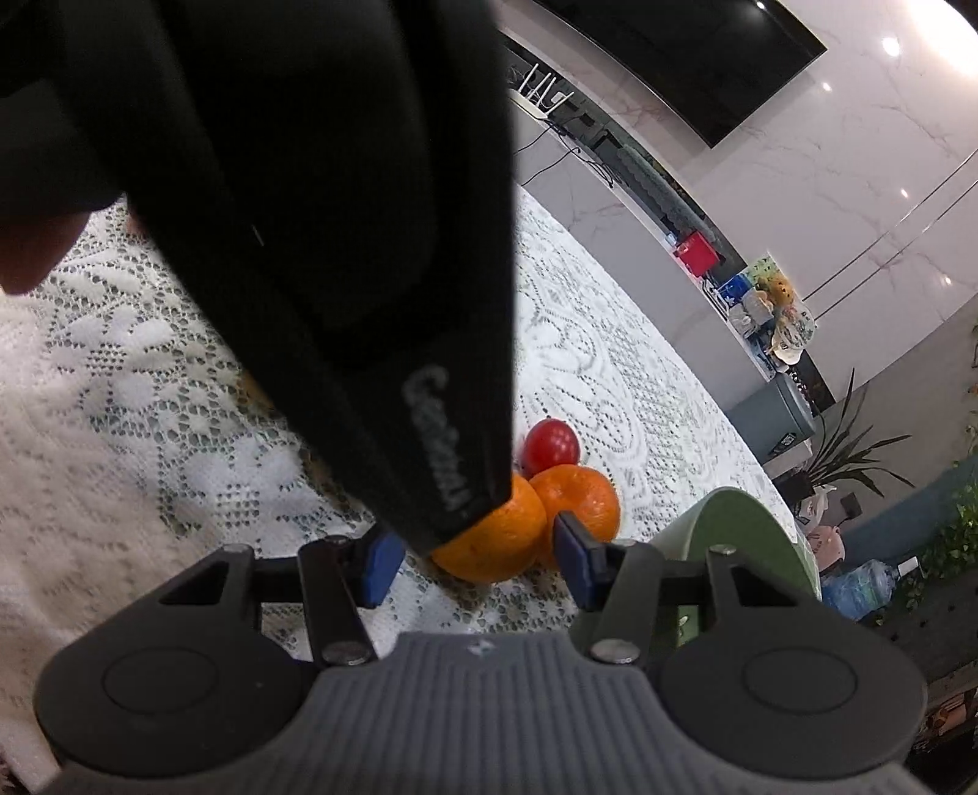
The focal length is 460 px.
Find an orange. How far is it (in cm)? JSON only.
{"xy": [500, 545], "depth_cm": 15.2}
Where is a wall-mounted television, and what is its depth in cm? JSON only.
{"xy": [714, 59], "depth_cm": 113.4}
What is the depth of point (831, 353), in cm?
154.2
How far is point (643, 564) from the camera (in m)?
0.09
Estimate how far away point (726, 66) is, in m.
1.13
